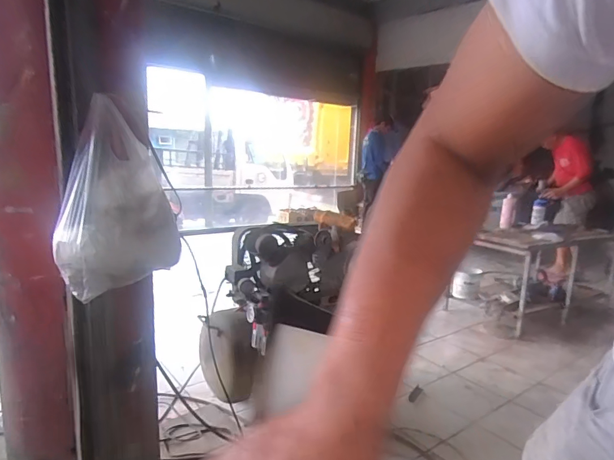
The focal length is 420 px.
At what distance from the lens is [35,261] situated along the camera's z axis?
92.8 cm

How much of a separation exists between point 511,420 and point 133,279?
1.880m

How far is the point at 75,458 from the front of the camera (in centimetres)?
101.6

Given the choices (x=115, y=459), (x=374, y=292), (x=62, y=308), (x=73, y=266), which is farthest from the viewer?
(x=115, y=459)

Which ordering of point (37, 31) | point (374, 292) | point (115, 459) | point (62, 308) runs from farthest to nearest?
point (115, 459) > point (62, 308) > point (37, 31) > point (374, 292)

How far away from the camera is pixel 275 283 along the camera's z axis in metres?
1.733

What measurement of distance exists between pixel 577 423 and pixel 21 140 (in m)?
1.085

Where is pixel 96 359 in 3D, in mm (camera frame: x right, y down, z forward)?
(-521, 320, 1027)

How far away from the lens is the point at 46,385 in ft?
3.257

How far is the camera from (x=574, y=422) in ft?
1.545

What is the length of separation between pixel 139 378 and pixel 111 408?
95mm

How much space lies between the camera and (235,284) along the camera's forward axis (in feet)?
5.558

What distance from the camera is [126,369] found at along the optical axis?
109.5cm

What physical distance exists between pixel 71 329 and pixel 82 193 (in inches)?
13.87

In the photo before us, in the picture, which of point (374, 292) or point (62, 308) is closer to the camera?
point (374, 292)

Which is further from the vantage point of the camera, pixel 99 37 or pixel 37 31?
pixel 99 37

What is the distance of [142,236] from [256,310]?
71.1 cm

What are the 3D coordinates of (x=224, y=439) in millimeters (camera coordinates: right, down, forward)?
(-321, 821, 1617)

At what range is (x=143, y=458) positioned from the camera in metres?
1.136

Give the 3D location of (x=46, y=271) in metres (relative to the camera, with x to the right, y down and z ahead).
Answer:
(-0.589, 0.095, 0.944)

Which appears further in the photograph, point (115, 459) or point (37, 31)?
point (115, 459)

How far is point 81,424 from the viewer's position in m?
1.007

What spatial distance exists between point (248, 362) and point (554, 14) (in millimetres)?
1495
